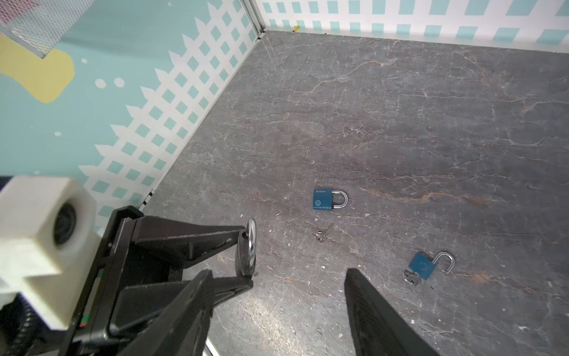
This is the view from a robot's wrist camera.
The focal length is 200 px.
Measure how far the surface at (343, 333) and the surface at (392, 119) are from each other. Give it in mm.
About 358 mm.
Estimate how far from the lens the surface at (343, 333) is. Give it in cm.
Roughly 29.7 cm.
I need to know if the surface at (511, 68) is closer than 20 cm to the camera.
no
